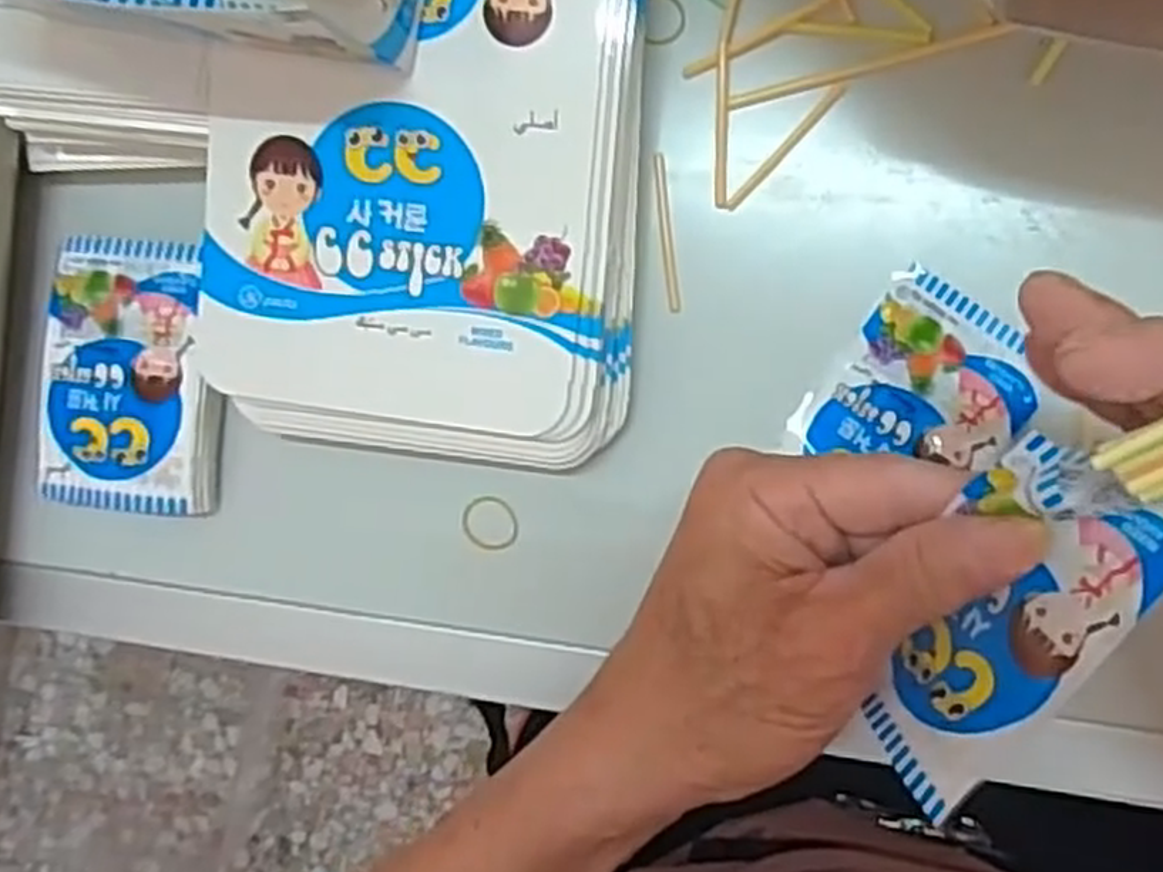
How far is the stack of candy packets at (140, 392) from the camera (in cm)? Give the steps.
Endpoints: (126, 237), (126, 512)
Actual span ≈ 10.5 cm
Span in pixels = 512 - 237 = 275 px
Focal length ≈ 1060 px
Depth = focal length × actual span / span in pixels = 1060 × 10.5 / 275 = 40.5 cm
